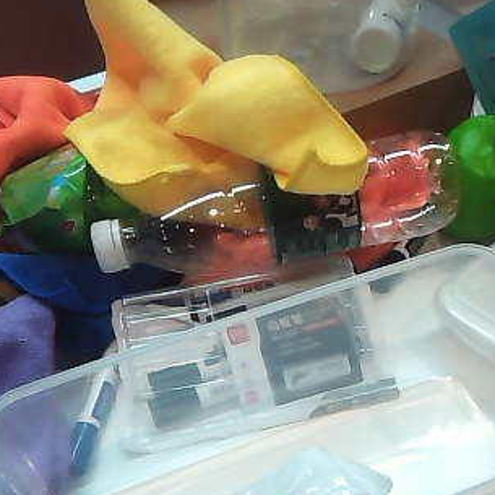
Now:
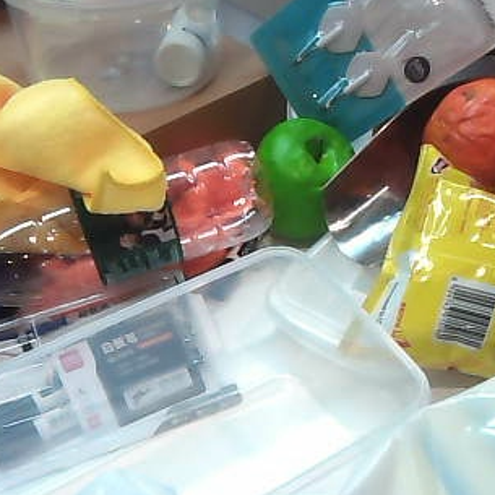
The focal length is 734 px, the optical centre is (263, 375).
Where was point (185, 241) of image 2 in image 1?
[363, 228]
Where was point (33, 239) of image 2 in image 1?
[213, 211]
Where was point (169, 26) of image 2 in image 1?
[369, 12]
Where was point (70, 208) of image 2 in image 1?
[258, 184]
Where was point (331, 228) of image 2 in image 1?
out of view
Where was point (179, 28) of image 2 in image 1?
[379, 14]
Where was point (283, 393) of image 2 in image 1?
[442, 394]
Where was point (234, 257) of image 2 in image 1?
[402, 250]
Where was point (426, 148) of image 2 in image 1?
out of view
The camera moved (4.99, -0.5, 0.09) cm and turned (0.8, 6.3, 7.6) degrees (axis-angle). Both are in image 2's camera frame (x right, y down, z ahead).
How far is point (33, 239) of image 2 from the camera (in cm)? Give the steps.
In image 1: (213, 211)
Lens distortion: small
With the camera's turn undone = (213, 211) rotated by (-0.8, -6.3, -7.6) degrees = (110, 233)
Parallax in x = 110 - 33 = 77 px
Pixels from centre = 110 - 263 = -153 px
Depth = (focal length · move right - pixels from centre · move ahead) / parallax = (734 · 4.99 - (-153) · 0.09) / 77 = (3662.66 - (-13.77)) / 77 = 3676.43 / 77 = 47.7 cm
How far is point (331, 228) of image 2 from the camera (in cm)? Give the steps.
In image 1: out of view, so can't triangulate
Estimated depth ≈ 51.1 cm
